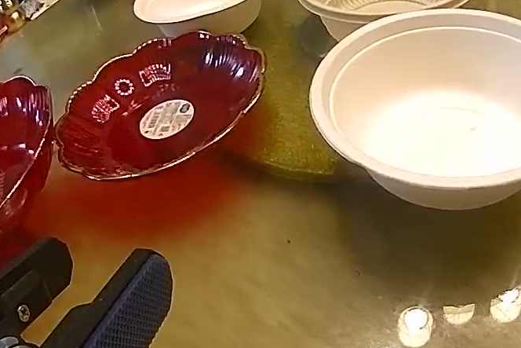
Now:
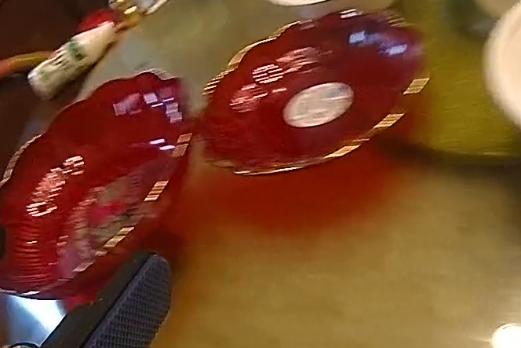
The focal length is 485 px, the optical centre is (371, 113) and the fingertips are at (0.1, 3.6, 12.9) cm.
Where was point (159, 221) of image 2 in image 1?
[18, 219]
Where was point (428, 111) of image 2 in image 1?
[264, 130]
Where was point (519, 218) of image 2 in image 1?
[342, 233]
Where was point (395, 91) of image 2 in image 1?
[232, 110]
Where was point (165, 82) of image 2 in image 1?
[35, 88]
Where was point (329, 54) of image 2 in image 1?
[181, 72]
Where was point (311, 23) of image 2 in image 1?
[167, 42]
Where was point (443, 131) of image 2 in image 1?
[275, 149]
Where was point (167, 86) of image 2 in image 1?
[35, 93]
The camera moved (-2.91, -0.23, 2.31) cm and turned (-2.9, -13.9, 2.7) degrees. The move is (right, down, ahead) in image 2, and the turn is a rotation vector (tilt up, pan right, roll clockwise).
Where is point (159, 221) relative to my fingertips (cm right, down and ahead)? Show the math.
In image 1: (18, 219)
Lens distortion: too large to triangulate
Depth ~ 26.2 cm
Right of the camera ~ -12.5 cm
Down from the camera ~ 6.4 cm
From the fingertips = (right, down, depth) - fingertips = (-12.5, 6.4, 26.2) - (0.1, 3.6, 12.9) = (-12.6, 2.8, 13.3) cm
Between the fingers? no
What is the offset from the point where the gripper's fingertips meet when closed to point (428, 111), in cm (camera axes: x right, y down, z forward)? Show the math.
In image 1: (264, 130)
Lens distortion: small
Without the rotation = (264, 130) rotated by (2.9, 13.9, -2.7) degrees = (384, 107)
Shift in x = 384 - 428 = -44 px
Pixels from centre = 384 - 371 = 13 px
Depth = (focal length * move right - pixels from centre * move ahead) / shift = (485 * (-2.91) - 13 * 2.31) / (-44) = (-1411.35 - 30.03) / (-44) = -1441.38 / (-44) = 32.8 cm
Right of the camera = (x - centre x) * depth / focal length = (428 - 371) * 32.8 / 485 = 3.9 cm
Down from the camera = (y - centre y) * depth / focal length = (111 - 113) * 32.8 / 485 = -0.1 cm
From the fingertips = (right, down, depth) - fingertips = (3.9, -0.1, 32.8) - (0.1, 3.6, 12.9) = (3.8, -3.7, 19.9) cm
Between the fingers? no
